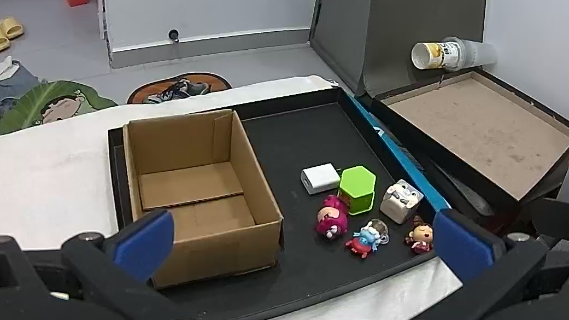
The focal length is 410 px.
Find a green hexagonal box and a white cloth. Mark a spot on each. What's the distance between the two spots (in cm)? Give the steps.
Green hexagonal box: pixel (356, 181), depth ≈ 55.0 cm
White cloth: pixel (37, 186), depth ≈ 50.7 cm
Offset across the image ≈ 47.1 cm
Depth offset = 55.0 - 50.7 = 4.3 cm
Distance = √(offset across the image² + depth offset²) = √(47.1² + 4.3²) = 47.3 cm
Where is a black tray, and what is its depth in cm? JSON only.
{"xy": [298, 132], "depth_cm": 68.9}
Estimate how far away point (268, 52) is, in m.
1.837
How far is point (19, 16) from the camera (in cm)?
178.1
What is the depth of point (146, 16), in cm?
153.2
